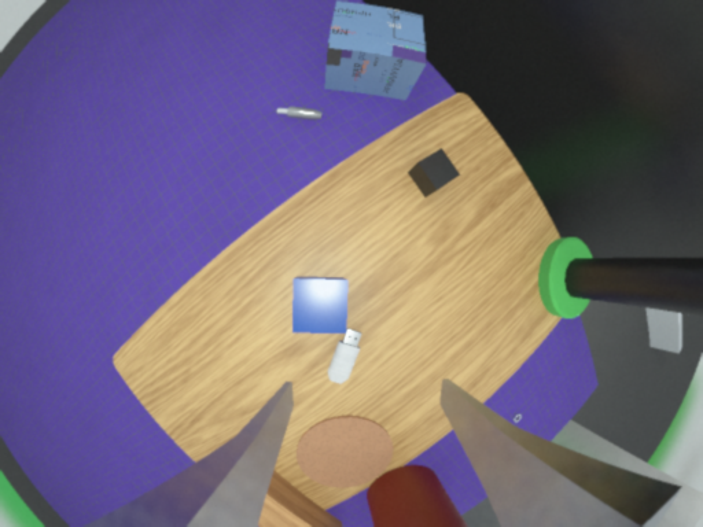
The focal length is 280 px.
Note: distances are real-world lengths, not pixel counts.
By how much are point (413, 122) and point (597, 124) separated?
35.9 cm

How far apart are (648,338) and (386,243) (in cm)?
263.4

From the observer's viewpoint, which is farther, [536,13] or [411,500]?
[536,13]

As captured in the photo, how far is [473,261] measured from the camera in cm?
24.0

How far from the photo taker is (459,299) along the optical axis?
0.238 meters

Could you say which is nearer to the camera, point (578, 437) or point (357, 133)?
point (357, 133)

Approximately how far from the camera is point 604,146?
11.71 inches

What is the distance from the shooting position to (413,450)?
0.767 feet

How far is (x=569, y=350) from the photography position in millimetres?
258

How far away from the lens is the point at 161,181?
0.679 feet

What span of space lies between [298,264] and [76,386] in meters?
0.318

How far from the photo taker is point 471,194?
0.787 ft

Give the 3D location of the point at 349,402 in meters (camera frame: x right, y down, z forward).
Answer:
(-0.002, 0.124, 0.226)

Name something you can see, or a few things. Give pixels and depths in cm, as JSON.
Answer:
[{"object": "box", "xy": [375, 51], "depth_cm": 16.9}, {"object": "plug", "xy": [345, 357], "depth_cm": 21.6}, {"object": "block", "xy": [293, 508], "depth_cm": 18.7}, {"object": "coaster", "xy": [345, 450], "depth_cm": 22.2}, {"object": "cube", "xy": [319, 305], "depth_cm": 18.7}]

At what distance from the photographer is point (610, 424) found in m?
1.202

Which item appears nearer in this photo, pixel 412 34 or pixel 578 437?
pixel 412 34

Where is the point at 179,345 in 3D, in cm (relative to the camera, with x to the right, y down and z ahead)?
(-15.4, 7.3, 20.9)

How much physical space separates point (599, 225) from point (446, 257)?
44.8cm
